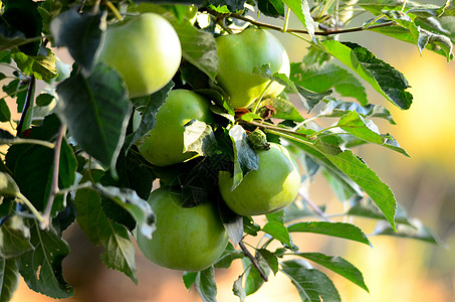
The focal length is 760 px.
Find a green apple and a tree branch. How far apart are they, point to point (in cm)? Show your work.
Green apple: pixel (183, 234), depth ≈ 70.0 cm
Tree branch: pixel (274, 27), depth ≈ 71.5 cm
Difference across the image ≈ 21.1 cm
Depth difference = 71.5 − 70.0 = 1.5 cm
Distance = √(difference across the image² + depth difference²) = √(21.1² + 1.5²) = 21.2 cm
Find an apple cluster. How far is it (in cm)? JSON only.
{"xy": [189, 106], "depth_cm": 67.3}
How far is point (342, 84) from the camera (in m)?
0.869
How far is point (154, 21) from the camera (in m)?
0.521
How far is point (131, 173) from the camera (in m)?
0.668
